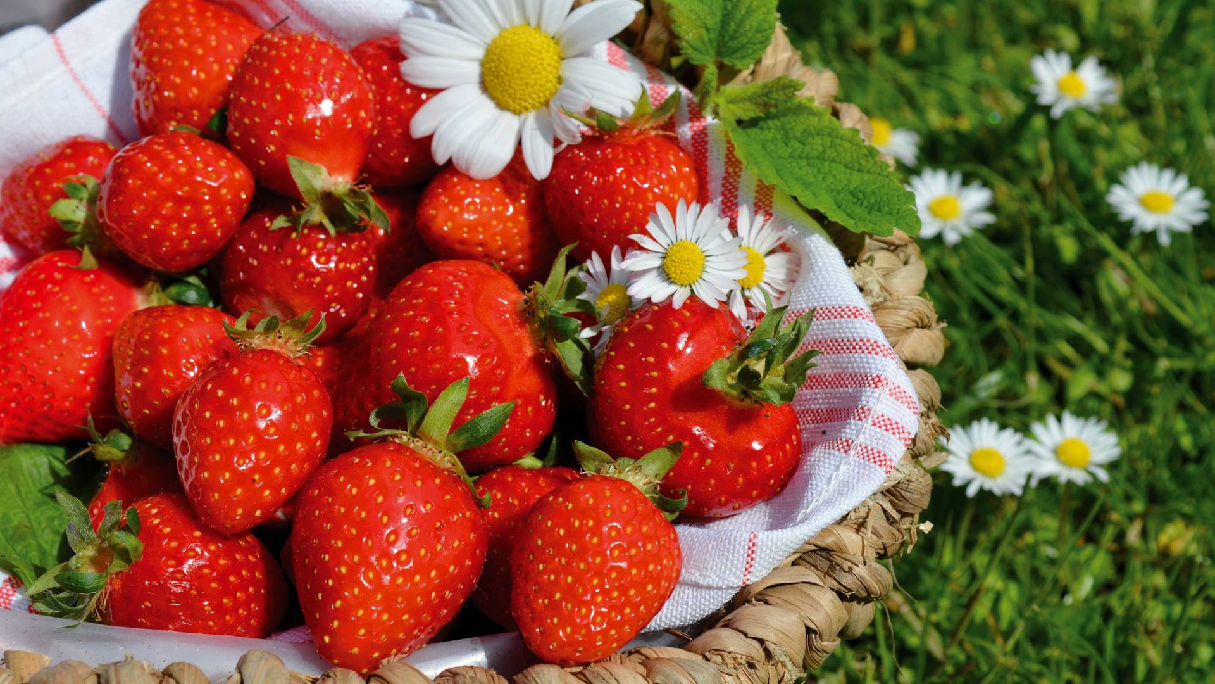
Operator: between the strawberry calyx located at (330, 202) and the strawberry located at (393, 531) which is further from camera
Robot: the strawberry calyx
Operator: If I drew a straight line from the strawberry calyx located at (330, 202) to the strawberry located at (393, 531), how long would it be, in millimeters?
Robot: 72 mm
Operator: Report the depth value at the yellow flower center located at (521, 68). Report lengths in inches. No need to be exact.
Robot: 11 in
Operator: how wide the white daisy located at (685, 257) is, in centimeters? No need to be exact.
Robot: 2 cm
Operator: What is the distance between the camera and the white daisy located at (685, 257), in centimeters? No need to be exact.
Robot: 27 cm
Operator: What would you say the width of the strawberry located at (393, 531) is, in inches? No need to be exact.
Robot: 1 in
